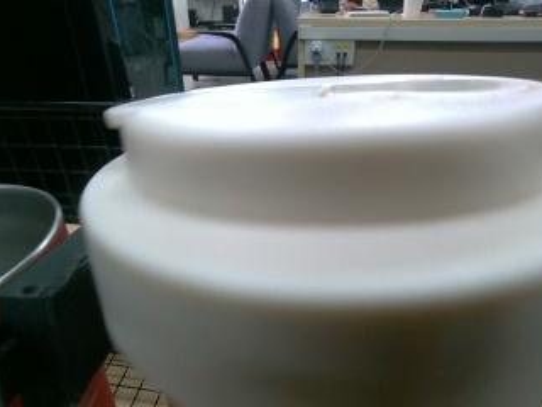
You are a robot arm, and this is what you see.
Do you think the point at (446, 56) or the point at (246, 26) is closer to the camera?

point at (446, 56)

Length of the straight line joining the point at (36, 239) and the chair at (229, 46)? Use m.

3.09

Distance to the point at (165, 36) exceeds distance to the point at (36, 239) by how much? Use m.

1.49

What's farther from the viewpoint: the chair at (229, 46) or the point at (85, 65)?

chair at (229, 46)

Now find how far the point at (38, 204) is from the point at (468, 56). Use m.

1.43

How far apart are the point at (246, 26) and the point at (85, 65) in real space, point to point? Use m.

2.21

